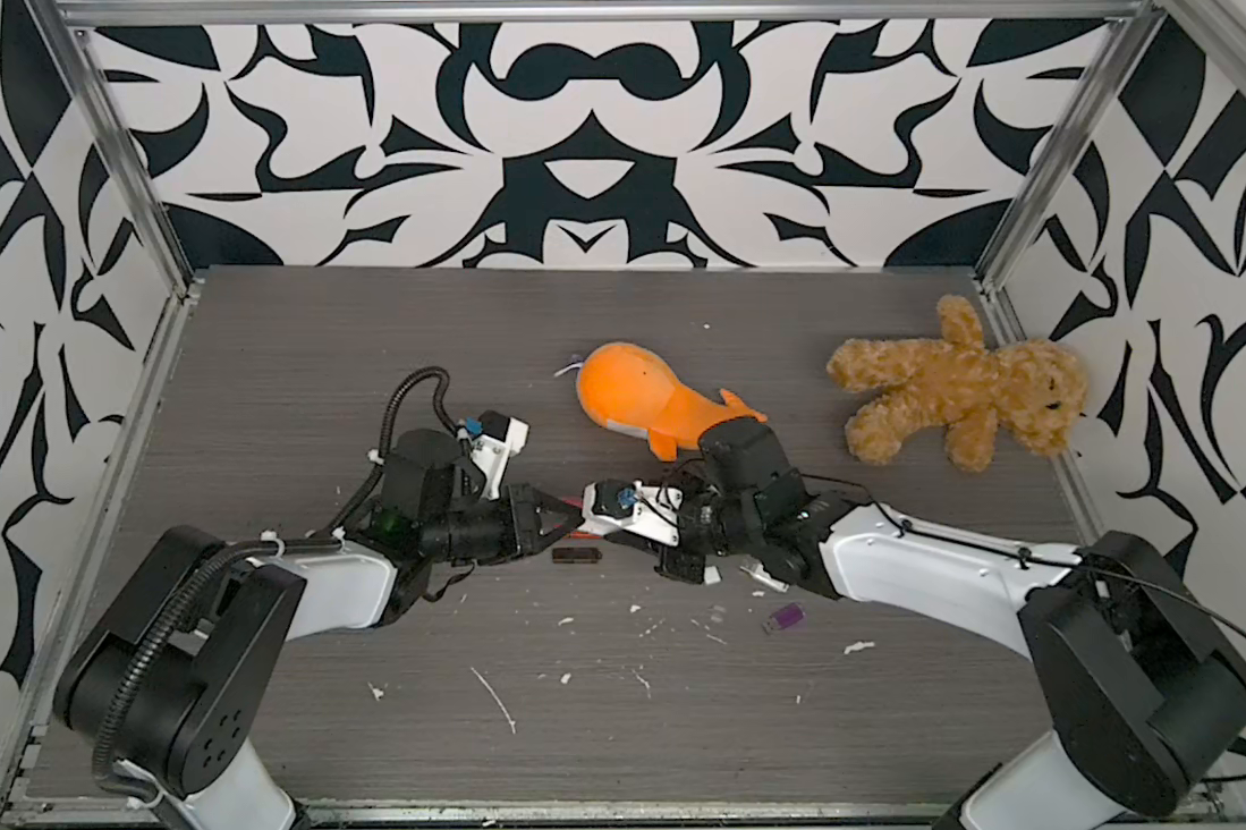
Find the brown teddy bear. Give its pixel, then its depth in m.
(1030, 394), 1.000 m
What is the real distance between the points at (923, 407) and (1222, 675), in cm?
56.6
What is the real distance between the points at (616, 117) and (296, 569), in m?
0.731
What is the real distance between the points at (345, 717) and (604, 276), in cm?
67.0
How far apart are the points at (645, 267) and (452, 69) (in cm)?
40.0
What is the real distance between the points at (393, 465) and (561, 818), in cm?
38.0
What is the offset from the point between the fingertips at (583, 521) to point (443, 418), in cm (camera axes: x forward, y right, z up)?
-3.0, -13.9, 10.6
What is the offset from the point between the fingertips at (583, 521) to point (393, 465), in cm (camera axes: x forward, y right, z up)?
-15.1, -16.6, 7.4
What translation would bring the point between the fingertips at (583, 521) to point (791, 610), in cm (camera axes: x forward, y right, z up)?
3.8, 22.4, -10.2
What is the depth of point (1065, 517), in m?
1.001
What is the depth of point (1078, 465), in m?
1.095
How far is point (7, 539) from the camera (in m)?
0.894
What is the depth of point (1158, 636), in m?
0.503
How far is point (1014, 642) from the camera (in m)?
0.515
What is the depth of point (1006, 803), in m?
0.607
